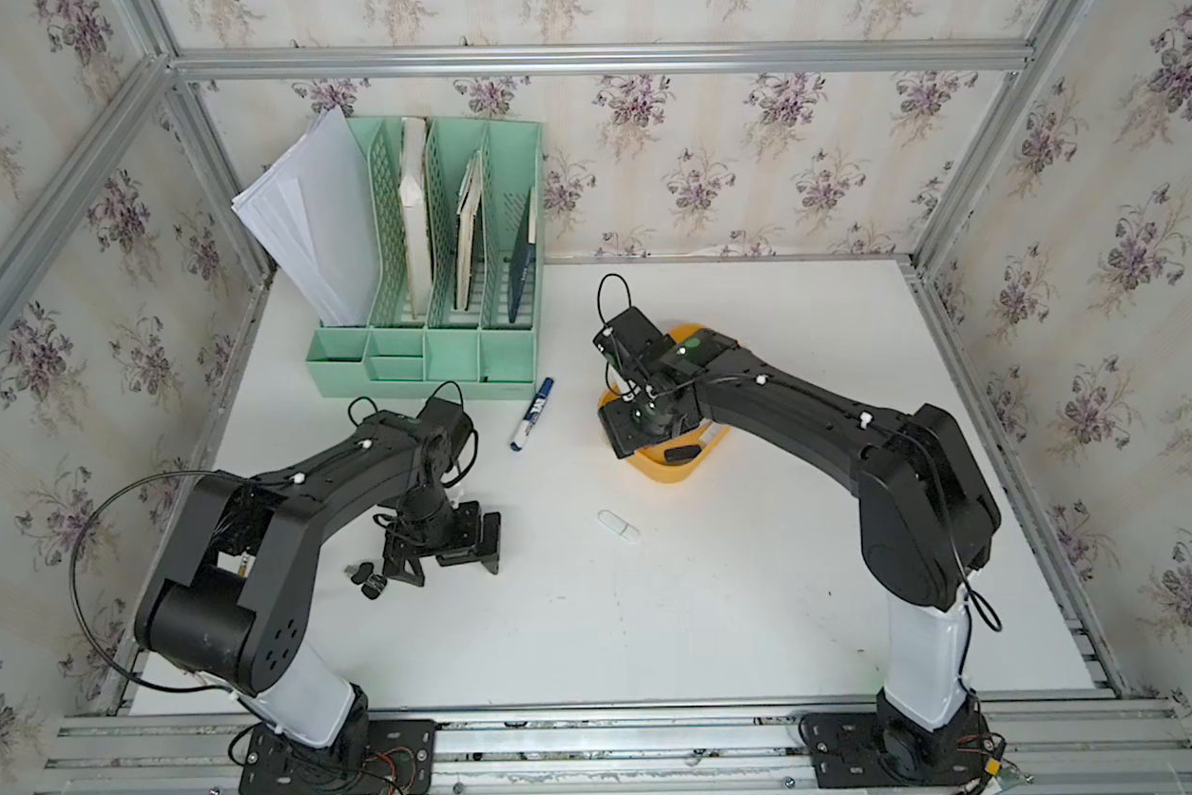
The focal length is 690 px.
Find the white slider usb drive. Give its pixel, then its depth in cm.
(565, 600), 85.9 cm
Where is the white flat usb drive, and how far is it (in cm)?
(695, 526), 92.3 cm
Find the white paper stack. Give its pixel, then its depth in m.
(315, 209), 0.971 m
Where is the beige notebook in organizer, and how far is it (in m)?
(471, 188), 1.030 m
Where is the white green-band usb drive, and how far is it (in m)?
(626, 505), 0.930 m
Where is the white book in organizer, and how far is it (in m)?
(415, 184), 0.945 m
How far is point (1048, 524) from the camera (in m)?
0.979
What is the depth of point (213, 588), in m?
0.469
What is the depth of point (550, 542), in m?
0.914
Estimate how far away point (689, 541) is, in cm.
91.5
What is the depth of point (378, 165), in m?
1.051
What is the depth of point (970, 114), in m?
1.057
